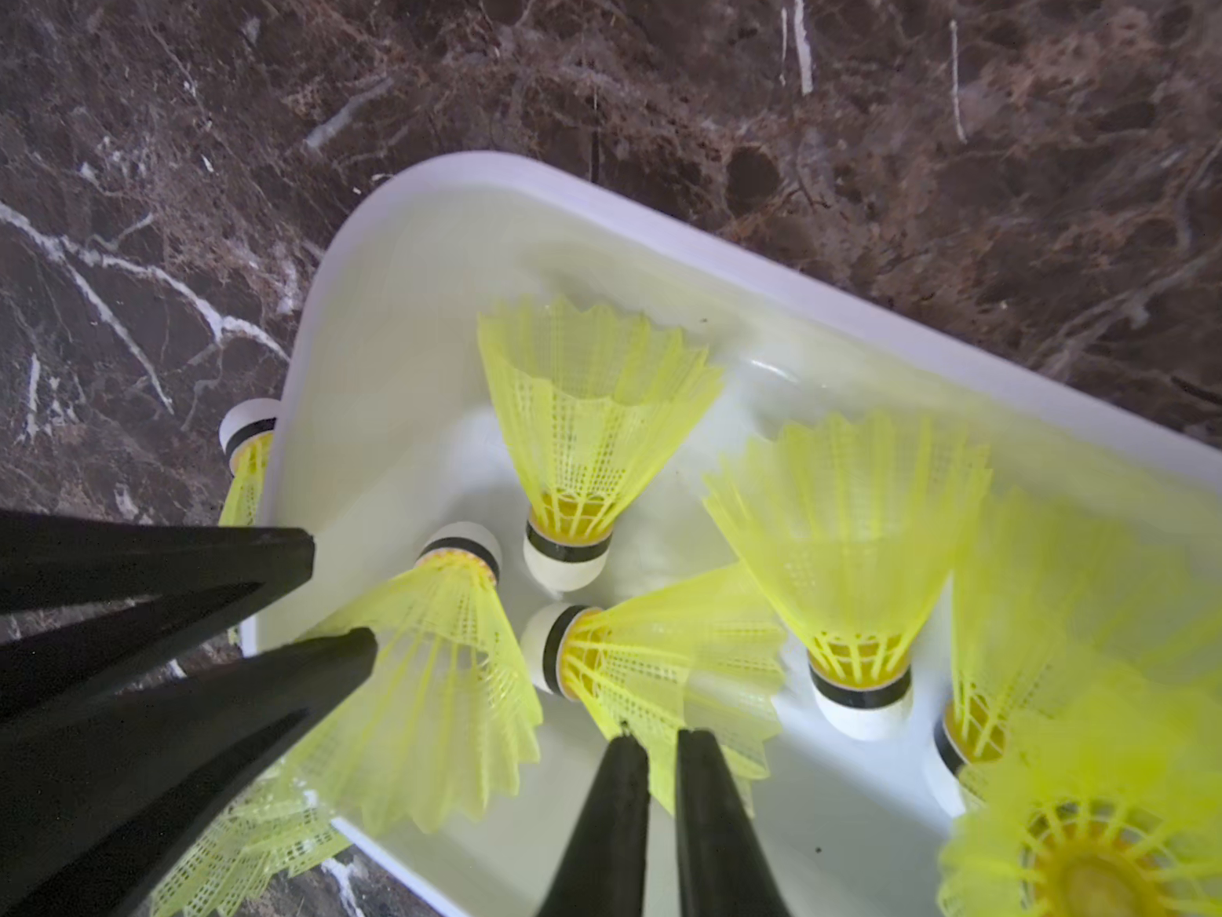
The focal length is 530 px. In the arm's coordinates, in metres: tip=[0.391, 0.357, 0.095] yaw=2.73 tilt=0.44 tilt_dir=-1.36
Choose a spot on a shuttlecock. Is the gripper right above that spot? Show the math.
Shuttlecock: at (629, 401)
Where the gripper would land: (707, 656)
Offset right in the picture: about -0.023 m
Offset up in the picture: about 0.060 m
Picture right, in the arm's axes = (cos(yaw), sin(yaw)) = (cos(2.73), sin(2.73)) = (-0.916, 0.400)
Picture up, in the arm's axes = (-sin(yaw), cos(yaw)) = (-0.400, -0.916)
Move = offset right * picture right + offset up * picture up = -0.023 * (-0.916, 0.400) + 0.060 * (-0.400, -0.916) = (-0.003, -0.064) m
New position = tip + move = (0.391, 0.357) + (-0.003, -0.064) = (0.388, 0.293) m
Length of the move = sqrt((-0.003)^2 + (-0.064)^2) = 0.064 m
Lined up (within 0.02 m)? 0.064 >= 0.02, so no
